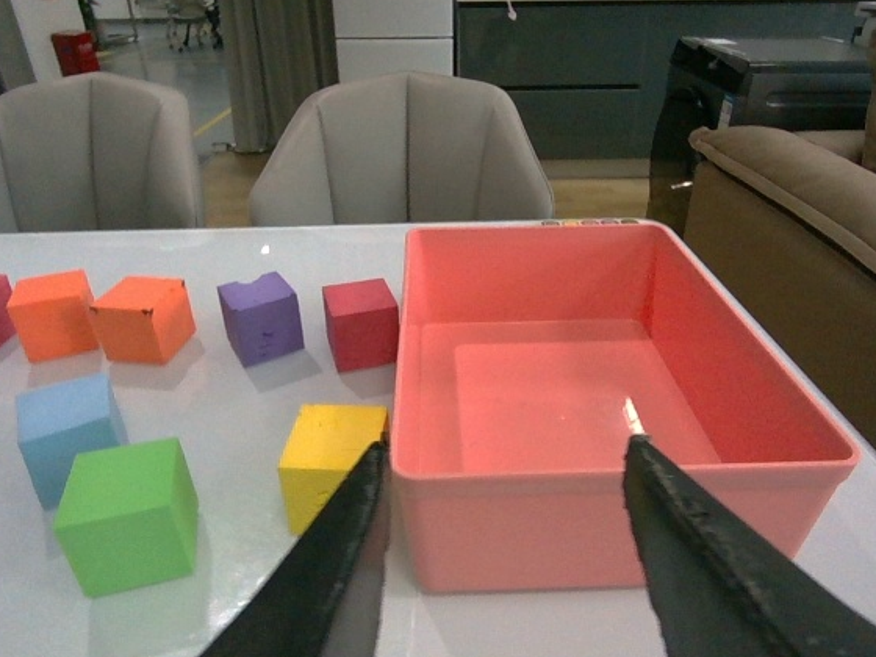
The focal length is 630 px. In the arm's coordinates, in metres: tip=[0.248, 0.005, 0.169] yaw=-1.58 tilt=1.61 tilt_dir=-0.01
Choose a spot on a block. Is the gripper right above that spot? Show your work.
Block: pixel (127, 516)
Where the gripper would land: below the image
Gap right in the image ≈ -0.186 m
Gap up in the image ≈ 0.177 m
Image right, in the arm's axes = (cos(yaw), sin(yaw)) = (cos(-1.58), sin(-1.58)) = (-0.009, -1.000)
Image up, in the arm's axes = (-sin(yaw), cos(yaw)) = (1.000, -0.009)
Move = gap right × image right + gap up × image up = -0.186 × (-0.009, -1.000) + 0.177 × (1.000, -0.009) = (0.179, 0.184) m
New position = tip + move = (0.248, 0.005) + (0.179, 0.184) = (0.427, 0.189) m
Length of the move = √(0.179² + 0.184²) = 0.257 m
Lined up (within 0.02 m)? 0.257 ≥ 0.02, so no
